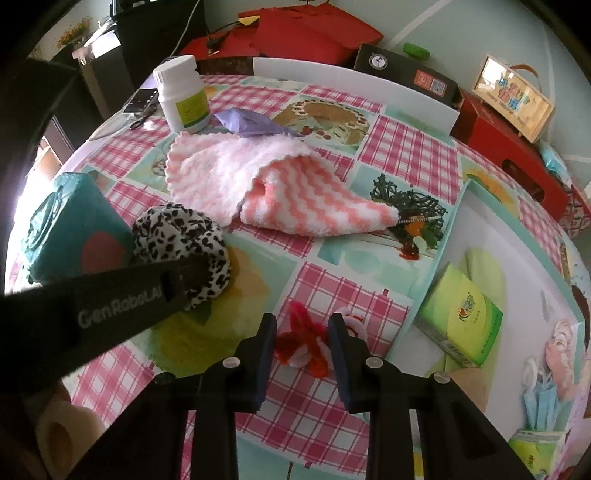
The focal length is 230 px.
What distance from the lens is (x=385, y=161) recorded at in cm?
21.0

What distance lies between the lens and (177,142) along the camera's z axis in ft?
0.619

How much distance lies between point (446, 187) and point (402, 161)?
0.057 metres

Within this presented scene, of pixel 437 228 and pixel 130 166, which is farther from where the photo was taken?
pixel 130 166

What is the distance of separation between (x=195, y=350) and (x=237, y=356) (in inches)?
2.62

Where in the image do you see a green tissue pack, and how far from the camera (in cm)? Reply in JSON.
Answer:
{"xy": [462, 314], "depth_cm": 11.4}

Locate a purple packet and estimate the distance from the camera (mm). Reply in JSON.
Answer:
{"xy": [251, 122], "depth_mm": 168}

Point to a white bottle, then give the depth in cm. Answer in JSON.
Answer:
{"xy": [183, 96], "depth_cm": 18.0}

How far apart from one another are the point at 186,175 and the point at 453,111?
0.405m

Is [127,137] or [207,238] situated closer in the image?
[207,238]

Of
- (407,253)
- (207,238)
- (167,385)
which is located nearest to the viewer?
(167,385)

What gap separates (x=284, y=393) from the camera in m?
0.120

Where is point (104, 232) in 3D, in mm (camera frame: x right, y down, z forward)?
(-137, -20, 115)

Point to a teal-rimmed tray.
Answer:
[462,207]

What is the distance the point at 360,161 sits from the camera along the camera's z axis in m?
0.208

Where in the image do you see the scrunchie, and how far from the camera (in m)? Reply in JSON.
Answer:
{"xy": [177, 233], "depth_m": 0.127}

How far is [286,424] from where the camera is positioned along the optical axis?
0.365ft

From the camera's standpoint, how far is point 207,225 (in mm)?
144

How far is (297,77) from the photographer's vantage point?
1.070 ft

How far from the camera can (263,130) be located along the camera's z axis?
0.551 ft

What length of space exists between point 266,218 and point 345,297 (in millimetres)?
75

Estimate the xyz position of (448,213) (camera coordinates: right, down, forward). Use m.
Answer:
(0.147, -0.047, 0.186)
